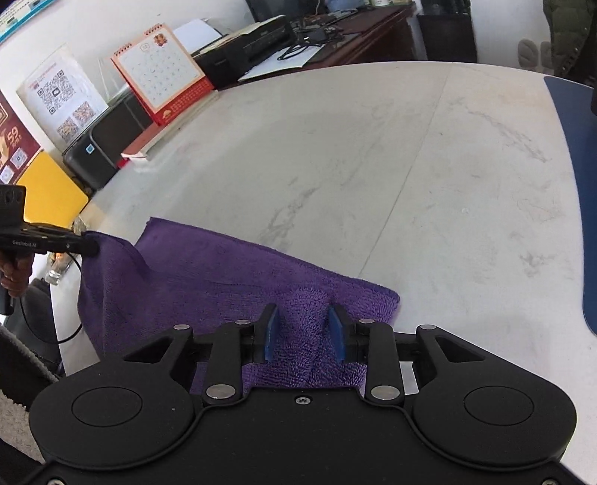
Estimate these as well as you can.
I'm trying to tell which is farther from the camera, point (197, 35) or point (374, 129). Point (197, 35), I'd say.
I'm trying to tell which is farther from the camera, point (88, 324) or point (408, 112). Point (408, 112), I'd say.
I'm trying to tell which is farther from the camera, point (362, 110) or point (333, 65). Point (333, 65), I'd say.
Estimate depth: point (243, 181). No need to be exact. Approximately 32 centimeters.
